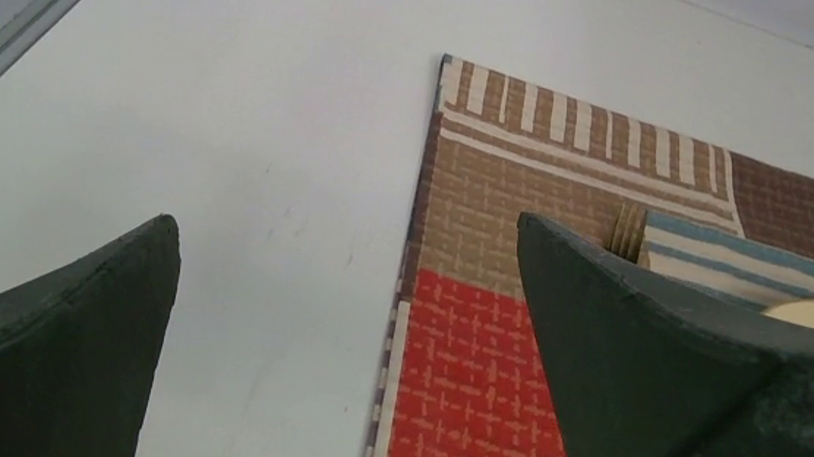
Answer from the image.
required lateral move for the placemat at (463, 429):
right
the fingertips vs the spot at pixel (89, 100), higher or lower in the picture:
lower
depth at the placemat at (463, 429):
28.7 cm
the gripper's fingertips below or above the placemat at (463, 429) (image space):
above
